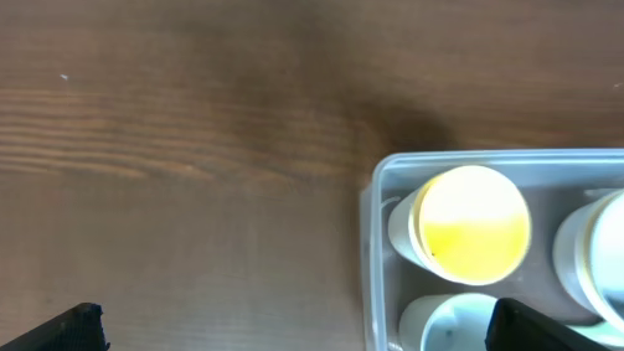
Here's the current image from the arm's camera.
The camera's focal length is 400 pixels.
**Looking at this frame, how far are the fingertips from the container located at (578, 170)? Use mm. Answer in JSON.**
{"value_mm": 317}

